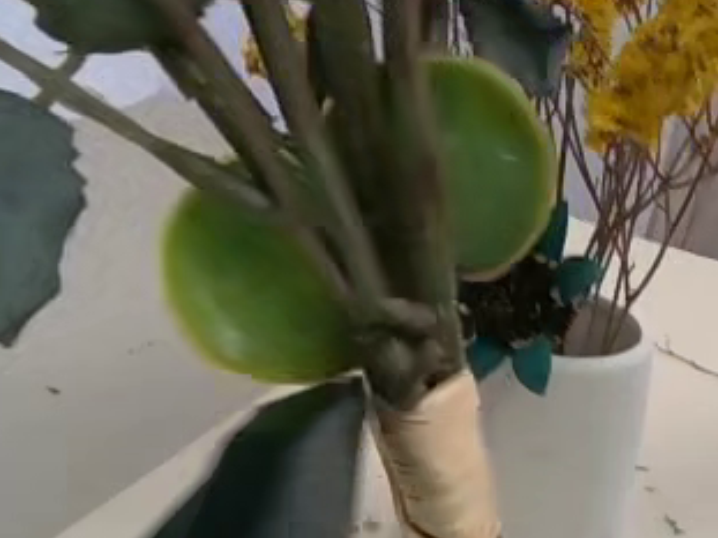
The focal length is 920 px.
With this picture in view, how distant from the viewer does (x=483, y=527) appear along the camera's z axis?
0.12 m

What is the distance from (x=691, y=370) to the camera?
0.53 m

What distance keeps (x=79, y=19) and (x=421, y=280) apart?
0.04m

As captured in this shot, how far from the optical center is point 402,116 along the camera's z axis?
9.6 centimetres

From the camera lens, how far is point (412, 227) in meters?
0.10

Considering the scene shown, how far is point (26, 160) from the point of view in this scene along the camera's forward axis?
98 millimetres

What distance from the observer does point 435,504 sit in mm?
113

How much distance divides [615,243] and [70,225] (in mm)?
147

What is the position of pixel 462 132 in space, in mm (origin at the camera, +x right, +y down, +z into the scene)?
(12, -15, 104)

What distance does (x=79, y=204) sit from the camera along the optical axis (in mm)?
101

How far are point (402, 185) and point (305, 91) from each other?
0.54 inches

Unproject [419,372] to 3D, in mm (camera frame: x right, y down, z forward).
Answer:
(7, 12, 106)

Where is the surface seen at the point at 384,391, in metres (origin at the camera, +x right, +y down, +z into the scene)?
(0.003, 0.014, 0.106)

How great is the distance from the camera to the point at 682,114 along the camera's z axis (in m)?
0.15

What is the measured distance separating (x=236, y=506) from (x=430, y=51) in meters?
0.05

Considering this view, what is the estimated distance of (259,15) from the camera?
91mm
